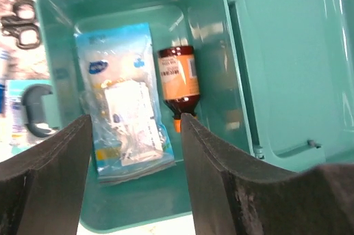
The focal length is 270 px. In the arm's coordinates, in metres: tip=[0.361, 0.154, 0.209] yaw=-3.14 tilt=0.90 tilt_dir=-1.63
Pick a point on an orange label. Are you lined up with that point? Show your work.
Orange label: pixel (177, 83)
Going straight down, the gripper lands at: (131, 105)
Gap right in the picture ≈ 0.053 m
Gap up in the picture ≈ 0.025 m
Picture right, in the arm's axes = (cos(yaw), sin(yaw)) = (cos(-3.14), sin(-3.14)) = (-1.000, -0.002)
Picture up, in the arm's axes = (-sin(yaw), cos(yaw)) = (0.002, -1.000)
Move = gap right × picture right + gap up × picture up = 0.053 × (-1.000, -0.002) + 0.025 × (0.002, -1.000) = (-0.053, -0.025) m
Goal = tip + move = (0.361, 0.154) + (-0.053, -0.025) = (0.308, 0.129) m
Distance to move = √((-0.053)² + (-0.025)²) = 0.059 m
Lined up (within 0.02 m)? 0.059 ≥ 0.02, so no
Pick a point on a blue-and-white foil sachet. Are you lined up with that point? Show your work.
Blue-and-white foil sachet: pixel (113, 72)
Going straight down, the gripper lands at: (131, 105)
Gap right in the picture ≈ -0.020 m
Gap up in the picture ≈ 0.039 m
Picture right, in the arm's axes = (cos(yaw), sin(yaw)) = (cos(-3.14), sin(-3.14)) = (-1.000, -0.002)
Picture up, in the arm's axes = (-sin(yaw), cos(yaw)) = (0.002, -1.000)
Move = gap right × picture right + gap up × picture up = -0.020 × (-1.000, -0.002) + 0.039 × (0.002, -1.000) = (0.020, -0.039) m
Goal = tip + move = (0.361, 0.154) + (0.020, -0.039) = (0.381, 0.115) m
Distance to move = √(0.020² + (-0.039)²) = 0.044 m
Lined up (within 0.02 m)? 0.044 ≥ 0.02, so no
